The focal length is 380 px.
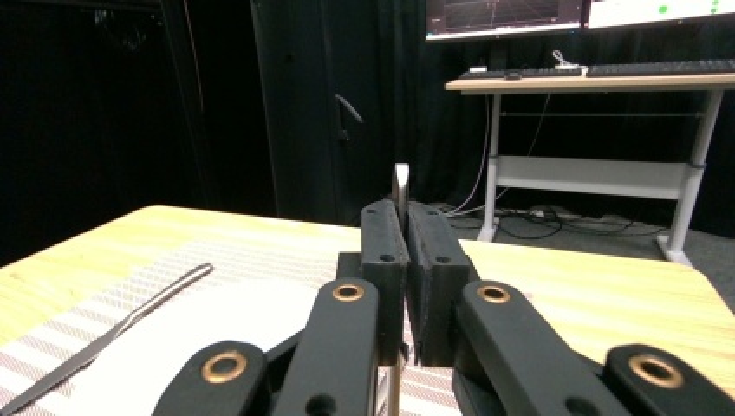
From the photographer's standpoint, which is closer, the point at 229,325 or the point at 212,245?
the point at 229,325

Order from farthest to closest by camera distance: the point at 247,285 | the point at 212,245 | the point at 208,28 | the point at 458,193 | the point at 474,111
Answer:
1. the point at 458,193
2. the point at 474,111
3. the point at 208,28
4. the point at 212,245
5. the point at 247,285

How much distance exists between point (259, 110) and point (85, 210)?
667 mm

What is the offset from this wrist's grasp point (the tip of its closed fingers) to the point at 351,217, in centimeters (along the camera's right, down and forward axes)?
(-8.4, 4.0, 167.9)

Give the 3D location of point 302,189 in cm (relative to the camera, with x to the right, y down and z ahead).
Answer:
(-28.6, -8.0, 167.6)

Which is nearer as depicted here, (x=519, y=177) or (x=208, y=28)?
(x=208, y=28)

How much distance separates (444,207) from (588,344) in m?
1.788

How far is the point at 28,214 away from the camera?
1.078 meters

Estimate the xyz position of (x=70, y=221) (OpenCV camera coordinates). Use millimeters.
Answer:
(-936, 42, 1179)

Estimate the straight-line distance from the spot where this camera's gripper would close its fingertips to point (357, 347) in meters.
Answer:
0.059

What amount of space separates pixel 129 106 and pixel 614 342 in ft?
4.969

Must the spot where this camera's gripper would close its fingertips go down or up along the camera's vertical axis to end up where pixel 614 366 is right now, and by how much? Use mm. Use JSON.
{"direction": "down", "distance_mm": 17}

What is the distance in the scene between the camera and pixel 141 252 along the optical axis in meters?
0.511

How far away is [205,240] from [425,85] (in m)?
1.638

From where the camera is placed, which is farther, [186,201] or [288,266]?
[186,201]

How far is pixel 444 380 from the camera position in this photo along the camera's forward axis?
0.274 meters

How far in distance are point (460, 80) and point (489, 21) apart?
0.344 metres

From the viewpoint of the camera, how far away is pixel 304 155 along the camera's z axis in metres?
1.611

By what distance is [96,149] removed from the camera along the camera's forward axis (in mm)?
1228

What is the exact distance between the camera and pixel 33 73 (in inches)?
41.57

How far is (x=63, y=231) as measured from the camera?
45.76 inches

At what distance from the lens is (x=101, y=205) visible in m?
1.260

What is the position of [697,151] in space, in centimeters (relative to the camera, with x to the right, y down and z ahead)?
(118.9, -20.2, 134.4)

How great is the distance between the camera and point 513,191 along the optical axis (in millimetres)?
1978

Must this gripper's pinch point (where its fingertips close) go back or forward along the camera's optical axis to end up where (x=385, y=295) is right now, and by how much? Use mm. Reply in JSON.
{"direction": "back", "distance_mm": 34}

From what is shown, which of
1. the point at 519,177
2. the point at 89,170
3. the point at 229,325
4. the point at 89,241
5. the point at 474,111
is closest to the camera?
the point at 229,325

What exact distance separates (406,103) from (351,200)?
65.1 centimetres
